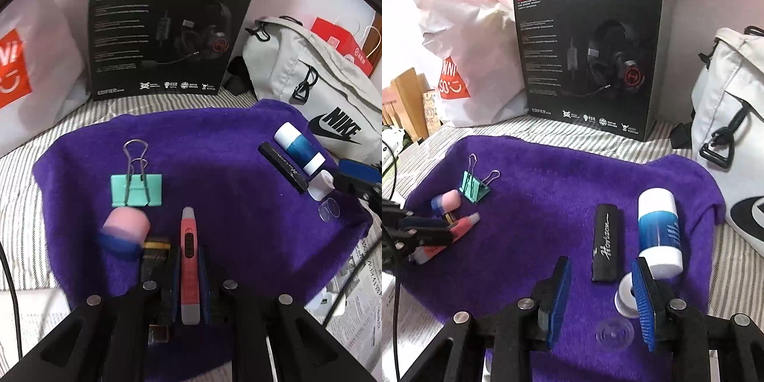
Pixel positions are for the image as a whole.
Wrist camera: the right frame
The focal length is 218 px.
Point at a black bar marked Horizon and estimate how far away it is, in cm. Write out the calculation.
Location: (606, 243)
Edge pixels: (593, 243), (618, 243)
Span in the image = 618 - 593 = 25 px
Real span ≈ 2.1 cm
Distance = focal length × real span / span in the image = 218 × 2.1 / 25 = 18.3 cm
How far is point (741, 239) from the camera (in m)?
0.205
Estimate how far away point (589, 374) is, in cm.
12.7
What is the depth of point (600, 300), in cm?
16.6
